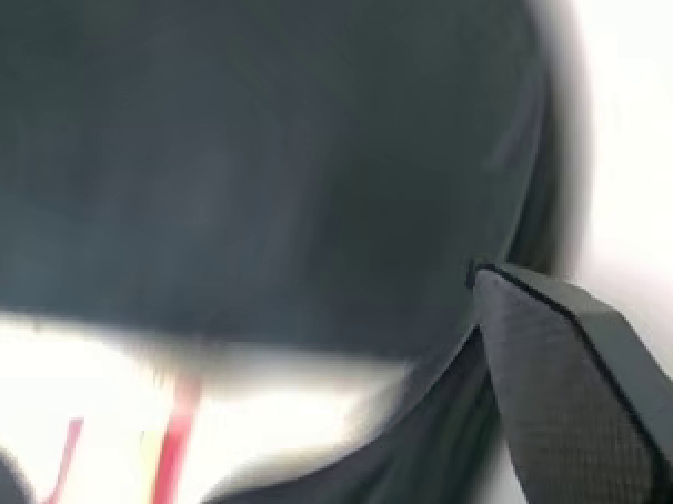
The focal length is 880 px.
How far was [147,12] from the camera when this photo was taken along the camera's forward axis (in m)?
0.186

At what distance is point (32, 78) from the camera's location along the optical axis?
185 mm

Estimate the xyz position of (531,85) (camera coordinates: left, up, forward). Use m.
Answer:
(-0.039, 0.034, 0.183)

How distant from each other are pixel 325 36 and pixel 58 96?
0.194ft

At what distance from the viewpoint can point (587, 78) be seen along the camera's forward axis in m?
0.180

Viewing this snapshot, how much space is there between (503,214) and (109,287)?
0.271ft

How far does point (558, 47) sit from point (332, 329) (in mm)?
73

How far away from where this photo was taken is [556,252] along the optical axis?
0.584 ft

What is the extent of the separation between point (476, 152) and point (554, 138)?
1.5cm

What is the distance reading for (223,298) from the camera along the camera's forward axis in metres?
0.182

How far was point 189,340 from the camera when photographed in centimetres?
18.2

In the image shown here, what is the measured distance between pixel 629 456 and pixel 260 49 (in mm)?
120

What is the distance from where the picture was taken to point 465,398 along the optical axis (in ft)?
0.599

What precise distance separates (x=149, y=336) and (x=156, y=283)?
0.037 ft

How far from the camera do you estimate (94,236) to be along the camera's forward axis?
0.600 feet

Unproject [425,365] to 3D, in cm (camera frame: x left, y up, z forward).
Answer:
(-1.8, -2.3, 18.3)

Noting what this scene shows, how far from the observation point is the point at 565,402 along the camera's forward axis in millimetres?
109

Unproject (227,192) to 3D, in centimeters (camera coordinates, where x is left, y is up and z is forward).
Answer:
(2.3, 1.3, 18.4)
